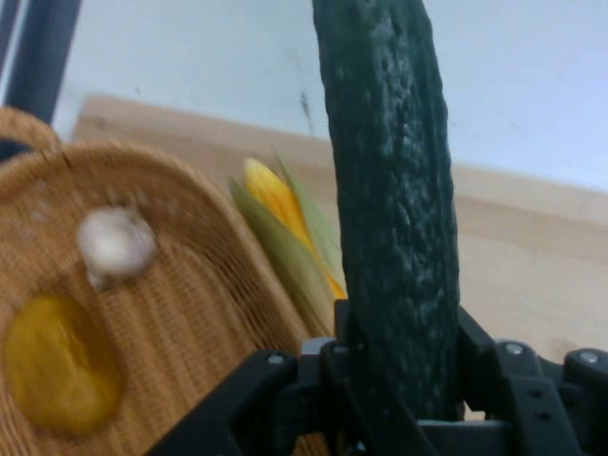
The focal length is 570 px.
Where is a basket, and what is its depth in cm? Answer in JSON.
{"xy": [191, 267], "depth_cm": 38.1}
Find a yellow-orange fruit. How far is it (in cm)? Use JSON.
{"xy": [60, 365], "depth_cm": 33.5}
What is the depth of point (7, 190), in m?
0.374
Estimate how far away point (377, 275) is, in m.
0.143
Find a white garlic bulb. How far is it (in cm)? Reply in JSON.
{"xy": [117, 242], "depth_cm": 36.6}
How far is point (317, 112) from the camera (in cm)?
41.3
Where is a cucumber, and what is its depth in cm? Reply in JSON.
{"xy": [394, 190], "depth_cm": 14.0}
